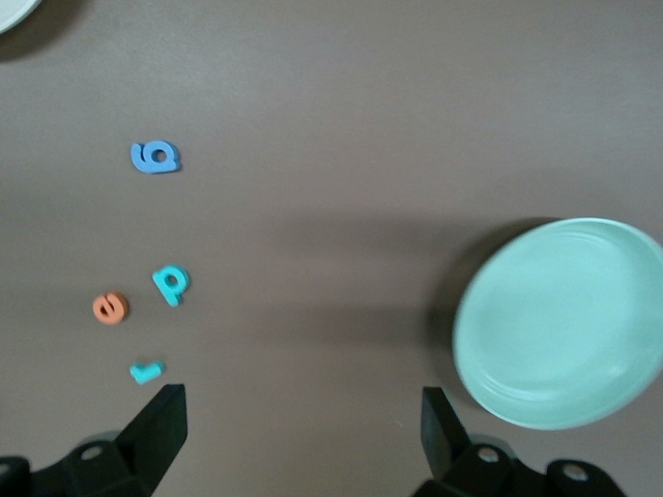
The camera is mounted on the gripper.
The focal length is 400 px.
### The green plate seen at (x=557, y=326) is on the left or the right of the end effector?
right

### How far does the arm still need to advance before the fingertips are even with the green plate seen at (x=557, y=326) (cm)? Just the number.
19.6

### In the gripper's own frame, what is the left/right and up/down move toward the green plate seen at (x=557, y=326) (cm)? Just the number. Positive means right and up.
(21.7, -3.3)

